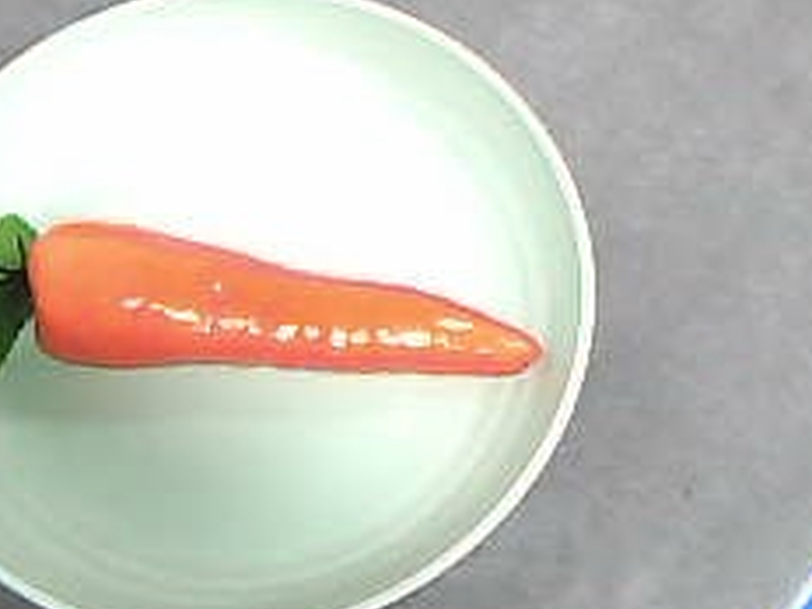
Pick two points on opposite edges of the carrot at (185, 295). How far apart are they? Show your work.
Real size ~ 11.7 cm
Opposite edges: (32, 292), (455, 302)
Size in the image = sqrt((455 - 32)**2 + (302 - 292)**2) = 423 px
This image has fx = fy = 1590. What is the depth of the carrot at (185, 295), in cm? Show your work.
Depth = focal length * real size / size in the image = 1590 * 11.7 / 423 = 44.0 cm
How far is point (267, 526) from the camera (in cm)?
44.4
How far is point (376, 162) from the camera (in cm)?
48.0
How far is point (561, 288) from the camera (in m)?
0.45
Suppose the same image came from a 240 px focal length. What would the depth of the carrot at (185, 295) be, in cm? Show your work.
Depth = focal length * real size / size in the image = 240 * 11.7 / 423 = 6.6 cm
